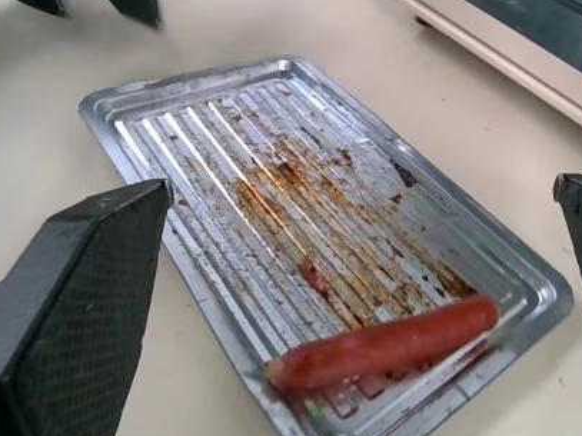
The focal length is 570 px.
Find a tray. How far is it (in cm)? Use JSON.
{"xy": [285, 173], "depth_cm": 31.1}
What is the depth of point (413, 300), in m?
0.25
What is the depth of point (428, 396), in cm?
21.7
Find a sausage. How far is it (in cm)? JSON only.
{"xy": [409, 342], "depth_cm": 21.1}
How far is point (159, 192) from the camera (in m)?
0.10
